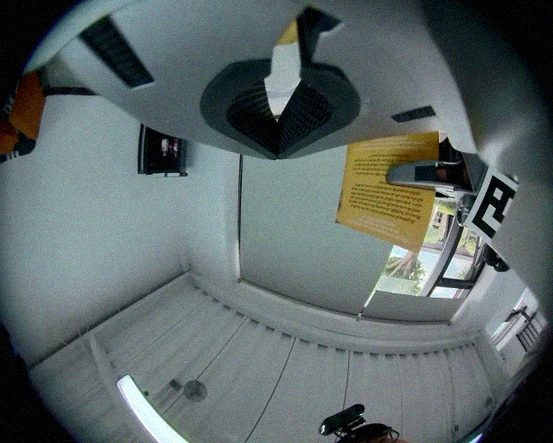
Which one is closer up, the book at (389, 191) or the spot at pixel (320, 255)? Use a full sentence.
Between the book at (389, 191) and the spot at pixel (320, 255), the one that comes first in depth is the book at (389, 191).

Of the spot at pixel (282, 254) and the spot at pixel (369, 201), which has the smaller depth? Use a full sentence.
Comparing the spot at pixel (282, 254) and the spot at pixel (369, 201), the smaller distance from the camera belongs to the spot at pixel (369, 201).

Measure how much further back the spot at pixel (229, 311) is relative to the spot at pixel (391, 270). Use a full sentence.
Taking the spot at pixel (391, 270) as the reference, the spot at pixel (229, 311) is farther away by 0.53 m.

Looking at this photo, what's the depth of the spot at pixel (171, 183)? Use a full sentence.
Judging by eye, the spot at pixel (171, 183) is 1.58 m from the camera.

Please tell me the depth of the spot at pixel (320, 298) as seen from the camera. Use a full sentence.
The z-distance from the camera to the spot at pixel (320, 298) is 1.46 m.

